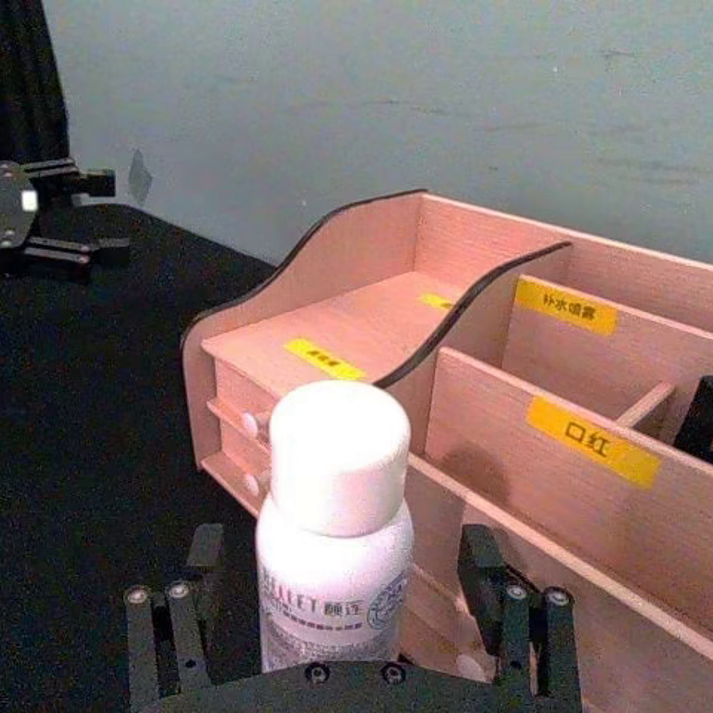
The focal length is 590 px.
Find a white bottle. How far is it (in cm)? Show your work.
Pixel: (334, 528)
Opposite edges: (257, 527), (410, 522)
Size in pixels = √((410 - 257)² + (527 - 522)²) = 153 px
Physical size ≈ 4.0 cm
Depth = focal length · physical size / size in pixels = 590 · 4.0 / 153 = 15.4 cm
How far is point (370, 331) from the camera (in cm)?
32.5
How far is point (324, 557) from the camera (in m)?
0.144
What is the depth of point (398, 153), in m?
0.485
